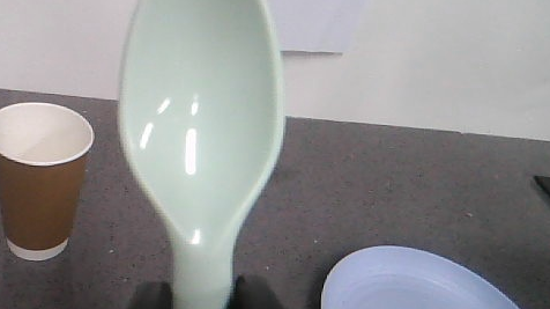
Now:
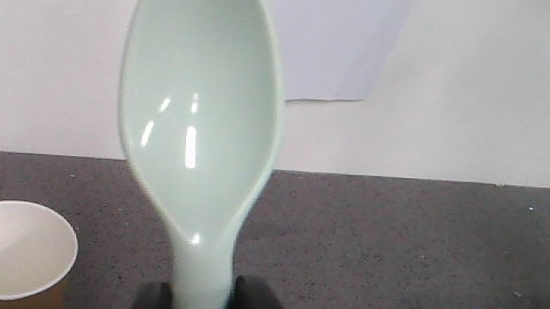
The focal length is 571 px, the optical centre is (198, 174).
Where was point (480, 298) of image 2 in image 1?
[435, 216]
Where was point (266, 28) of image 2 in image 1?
moved
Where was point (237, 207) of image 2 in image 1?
moved
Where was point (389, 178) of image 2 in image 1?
[364, 124]
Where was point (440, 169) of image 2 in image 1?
[410, 117]
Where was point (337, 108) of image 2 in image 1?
[316, 57]
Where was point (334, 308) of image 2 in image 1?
[308, 218]
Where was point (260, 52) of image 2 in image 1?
moved
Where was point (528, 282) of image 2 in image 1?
[480, 207]
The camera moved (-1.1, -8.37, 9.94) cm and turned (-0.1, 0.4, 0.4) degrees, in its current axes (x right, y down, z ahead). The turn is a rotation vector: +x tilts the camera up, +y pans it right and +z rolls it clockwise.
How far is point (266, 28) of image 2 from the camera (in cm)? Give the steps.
Match in image 1: it moved, so can't triangulate
Depth by eye ≈ 13.4 cm
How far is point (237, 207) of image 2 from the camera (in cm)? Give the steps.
Match in image 1: it moved, so can't triangulate
Depth by eye ≈ 12.1 cm
